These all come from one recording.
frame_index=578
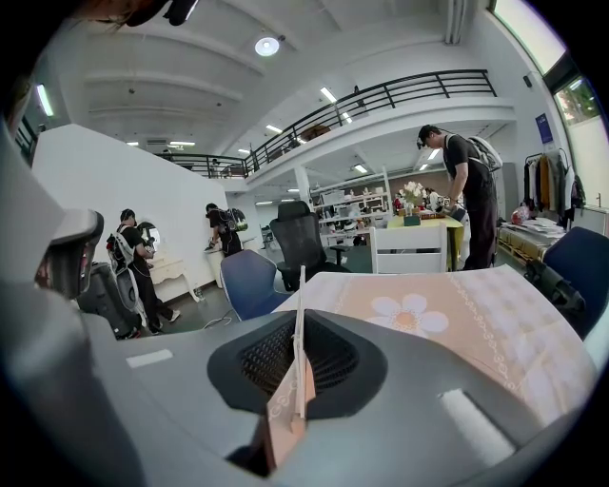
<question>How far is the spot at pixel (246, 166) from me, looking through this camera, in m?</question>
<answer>4.98 m</answer>
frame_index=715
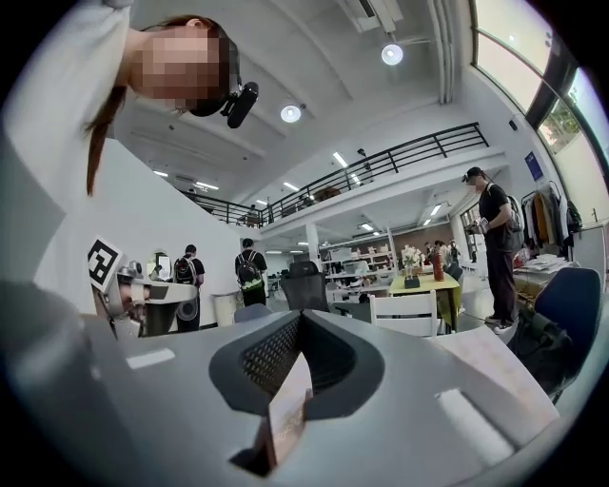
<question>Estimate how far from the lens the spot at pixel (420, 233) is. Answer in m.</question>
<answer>5.51 m</answer>
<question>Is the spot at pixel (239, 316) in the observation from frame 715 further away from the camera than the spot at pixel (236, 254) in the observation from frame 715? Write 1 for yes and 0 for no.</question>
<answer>0</answer>
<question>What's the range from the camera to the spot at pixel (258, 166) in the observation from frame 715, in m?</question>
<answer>6.00 m</answer>
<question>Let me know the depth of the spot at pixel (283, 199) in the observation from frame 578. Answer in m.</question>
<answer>7.38 m</answer>
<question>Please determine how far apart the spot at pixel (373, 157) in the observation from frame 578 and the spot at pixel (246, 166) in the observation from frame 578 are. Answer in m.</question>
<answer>4.57 m</answer>
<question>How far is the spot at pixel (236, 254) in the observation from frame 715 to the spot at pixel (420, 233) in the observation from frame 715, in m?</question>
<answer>7.37 m</answer>
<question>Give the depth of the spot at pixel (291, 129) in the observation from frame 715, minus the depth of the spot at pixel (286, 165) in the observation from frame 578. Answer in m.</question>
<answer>0.85 m</answer>
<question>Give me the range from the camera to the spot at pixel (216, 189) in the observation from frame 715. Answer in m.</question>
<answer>6.93 m</answer>
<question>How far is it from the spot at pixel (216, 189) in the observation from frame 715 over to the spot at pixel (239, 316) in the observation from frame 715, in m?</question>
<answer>8.13 m</answer>
